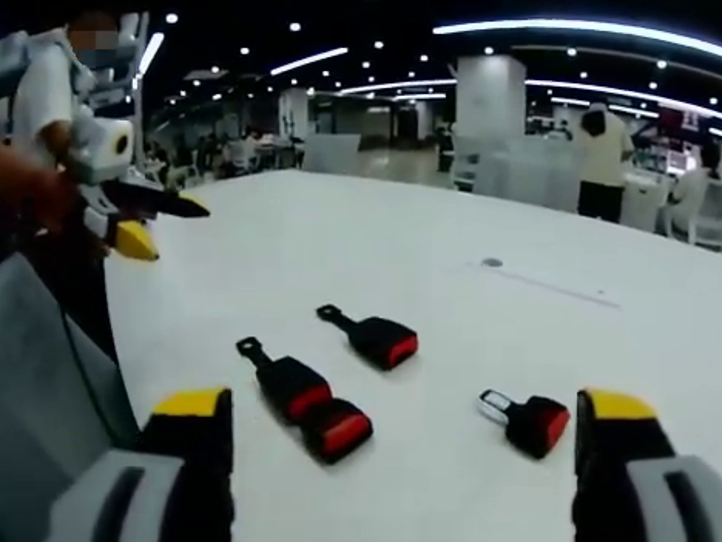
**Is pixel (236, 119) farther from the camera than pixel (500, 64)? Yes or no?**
Yes.

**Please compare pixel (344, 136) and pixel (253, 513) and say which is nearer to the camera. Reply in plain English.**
Pixel (253, 513) is the nearer one.

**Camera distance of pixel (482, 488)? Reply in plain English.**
I'd estimate 0.20 metres.

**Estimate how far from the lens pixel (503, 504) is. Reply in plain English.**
Depth: 0.18 metres.

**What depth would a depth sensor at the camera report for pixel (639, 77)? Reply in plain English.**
Maybe 3.42 metres.

